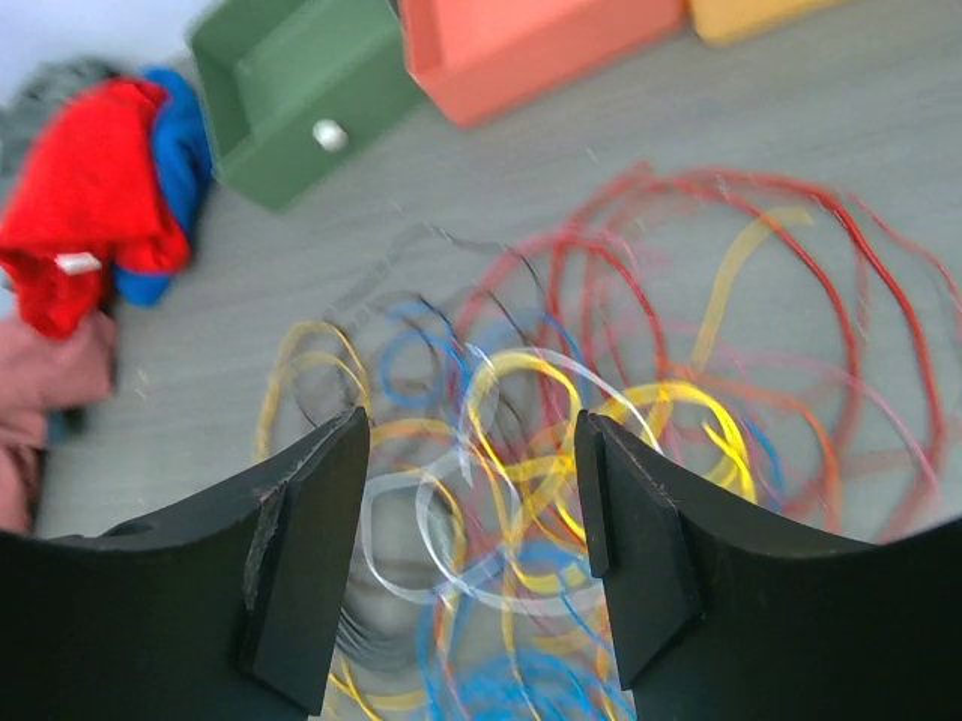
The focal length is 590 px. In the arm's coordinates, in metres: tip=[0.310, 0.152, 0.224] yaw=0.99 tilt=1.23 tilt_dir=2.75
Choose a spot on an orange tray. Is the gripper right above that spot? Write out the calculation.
Orange tray: at (483, 56)
Spot straight below the gripper: (647, 496)
Offset right in the picture: about -0.069 m
Offset up in the picture: about 0.275 m
Picture right, in the arm's axes = (cos(yaw), sin(yaw)) = (cos(0.99), sin(0.99)) = (0.549, 0.836)
Picture up, in the arm's axes = (-sin(yaw), cos(yaw)) = (-0.836, 0.549)
Move = offset right * picture right + offset up * picture up = -0.069 * (0.549, 0.836) + 0.275 * (-0.836, 0.549) = (-0.268, 0.093) m
New position = tip + move = (0.310, 0.152) + (-0.268, 0.093) = (0.042, 0.245) m
Distance to move = sqrt((-0.268)^2 + 0.093^2) = 0.284 m
Lined up (within 0.02 m)? 0.284 >= 0.02, so no
